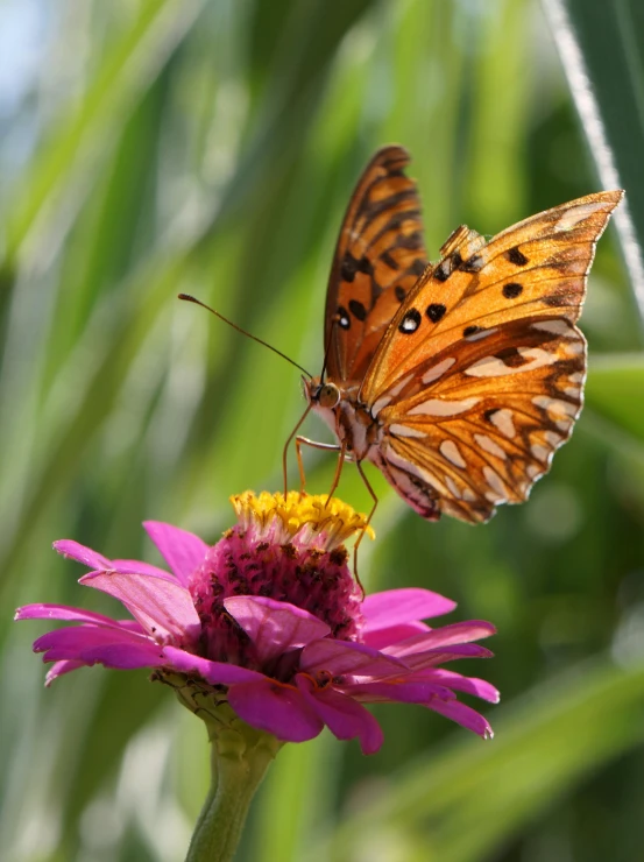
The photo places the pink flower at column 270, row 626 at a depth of 0.221 m.
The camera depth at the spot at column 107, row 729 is 0.331 m.
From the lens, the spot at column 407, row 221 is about 0.293 m away.
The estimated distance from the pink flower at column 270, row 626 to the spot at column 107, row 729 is 0.119 m.
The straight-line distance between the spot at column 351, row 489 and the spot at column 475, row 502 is 0.048 m.
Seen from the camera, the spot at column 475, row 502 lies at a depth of 0.280 m.
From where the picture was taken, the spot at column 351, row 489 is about 0.324 m away.
